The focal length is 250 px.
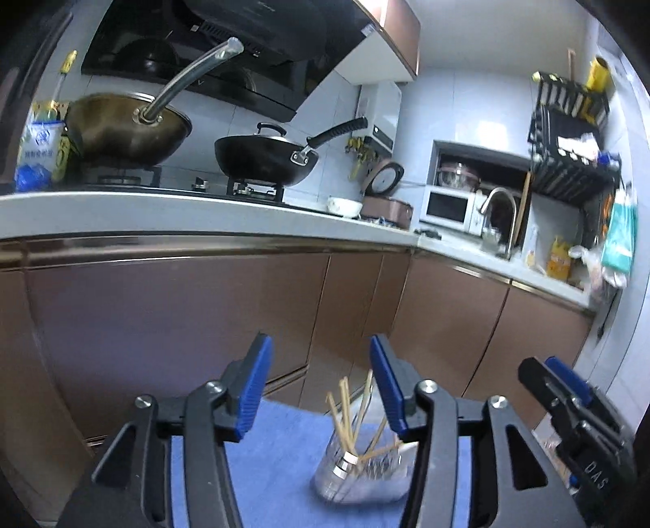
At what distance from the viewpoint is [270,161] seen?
57.6 centimetres

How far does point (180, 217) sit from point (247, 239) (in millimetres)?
119

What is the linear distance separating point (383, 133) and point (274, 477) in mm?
1608

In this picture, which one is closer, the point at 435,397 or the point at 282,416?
the point at 435,397

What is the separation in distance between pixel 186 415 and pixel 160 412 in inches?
0.59

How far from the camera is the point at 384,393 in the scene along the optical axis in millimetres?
91

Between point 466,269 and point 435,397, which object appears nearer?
point 435,397

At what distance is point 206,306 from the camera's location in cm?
34.6

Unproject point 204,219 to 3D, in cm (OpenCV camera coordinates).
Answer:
(-15.4, -7.1, 29.6)

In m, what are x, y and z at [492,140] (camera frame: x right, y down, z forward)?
(1.078, -0.844, 1.138)

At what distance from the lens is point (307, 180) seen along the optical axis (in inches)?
46.63

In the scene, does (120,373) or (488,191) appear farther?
(488,191)

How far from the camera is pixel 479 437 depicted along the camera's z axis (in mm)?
62

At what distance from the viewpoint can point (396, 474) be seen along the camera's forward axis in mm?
210

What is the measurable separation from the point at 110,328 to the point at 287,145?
53.7 centimetres

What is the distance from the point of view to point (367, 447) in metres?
0.23

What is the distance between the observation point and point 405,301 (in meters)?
1.05
